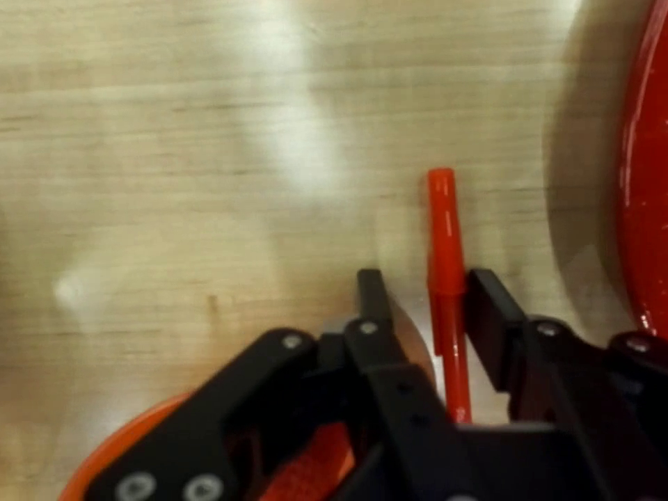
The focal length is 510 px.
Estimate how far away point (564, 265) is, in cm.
16.0
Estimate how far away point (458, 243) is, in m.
0.159
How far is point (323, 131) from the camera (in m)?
0.155
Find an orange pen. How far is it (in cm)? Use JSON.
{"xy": [445, 243], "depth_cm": 15.8}
